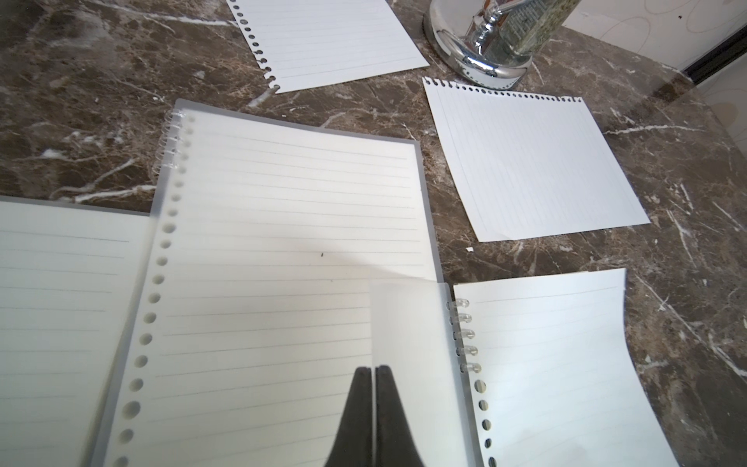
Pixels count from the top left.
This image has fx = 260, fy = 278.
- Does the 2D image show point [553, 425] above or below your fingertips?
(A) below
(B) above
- A
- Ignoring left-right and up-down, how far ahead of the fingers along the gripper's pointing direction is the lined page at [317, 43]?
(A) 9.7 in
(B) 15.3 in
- A
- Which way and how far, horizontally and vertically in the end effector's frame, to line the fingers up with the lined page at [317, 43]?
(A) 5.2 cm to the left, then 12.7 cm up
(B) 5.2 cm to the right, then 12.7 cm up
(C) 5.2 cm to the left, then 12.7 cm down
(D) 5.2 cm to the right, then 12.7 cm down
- A
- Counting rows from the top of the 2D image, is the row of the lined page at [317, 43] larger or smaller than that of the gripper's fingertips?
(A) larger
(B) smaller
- B
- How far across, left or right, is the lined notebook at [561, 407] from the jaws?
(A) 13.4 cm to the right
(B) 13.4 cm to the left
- A
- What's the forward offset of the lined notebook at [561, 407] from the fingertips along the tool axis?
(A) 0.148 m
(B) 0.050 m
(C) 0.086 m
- B
